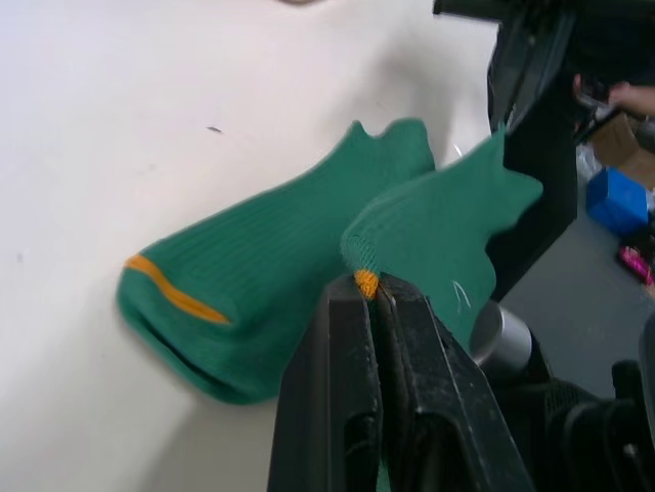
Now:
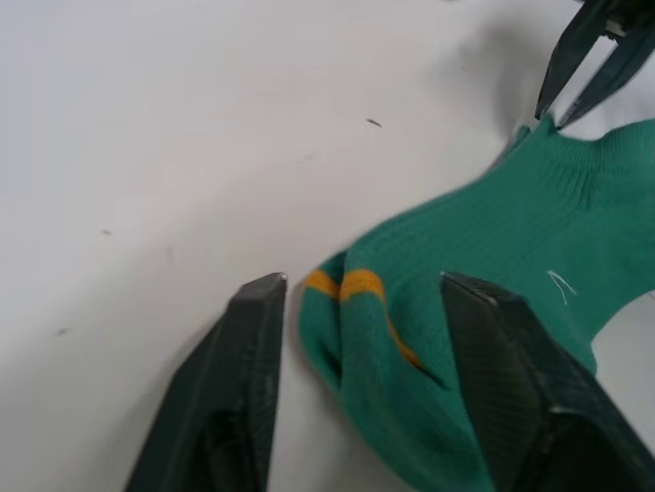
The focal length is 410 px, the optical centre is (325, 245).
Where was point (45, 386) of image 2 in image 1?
out of view
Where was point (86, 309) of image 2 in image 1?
out of view
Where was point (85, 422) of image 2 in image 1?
out of view
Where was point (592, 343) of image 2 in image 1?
hidden
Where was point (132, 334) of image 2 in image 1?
out of view
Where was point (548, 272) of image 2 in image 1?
hidden
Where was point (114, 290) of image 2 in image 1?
out of view
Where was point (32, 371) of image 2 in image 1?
out of view
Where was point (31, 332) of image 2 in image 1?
out of view
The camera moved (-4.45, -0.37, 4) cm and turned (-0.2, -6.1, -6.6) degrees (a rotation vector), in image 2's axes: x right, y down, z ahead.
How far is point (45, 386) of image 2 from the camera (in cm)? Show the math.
Same point in image 1: out of view, so can't triangulate
Estimated depth ≈ 8.2 cm
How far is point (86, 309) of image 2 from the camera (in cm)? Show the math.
Same point in image 1: out of view, so can't triangulate
Estimated depth ≈ 9.3 cm
